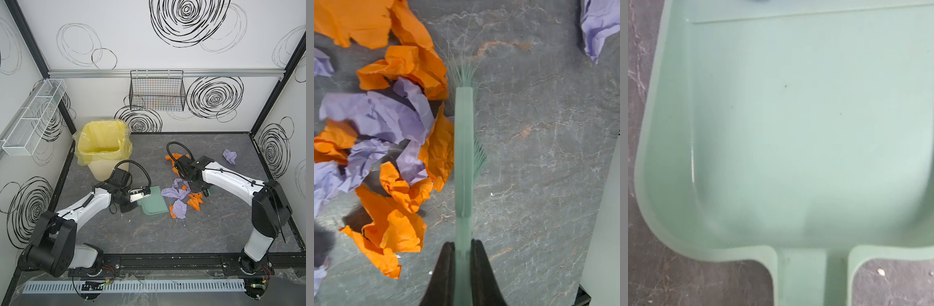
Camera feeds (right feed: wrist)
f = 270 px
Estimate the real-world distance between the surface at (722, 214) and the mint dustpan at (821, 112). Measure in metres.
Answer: 0.064 m
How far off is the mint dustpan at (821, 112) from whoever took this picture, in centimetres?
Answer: 13.3 cm
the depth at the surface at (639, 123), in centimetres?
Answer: 16.4 cm
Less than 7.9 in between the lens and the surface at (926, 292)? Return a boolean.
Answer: True
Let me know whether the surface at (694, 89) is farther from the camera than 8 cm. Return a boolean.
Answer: True
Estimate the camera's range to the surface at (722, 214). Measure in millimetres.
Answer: 131 mm
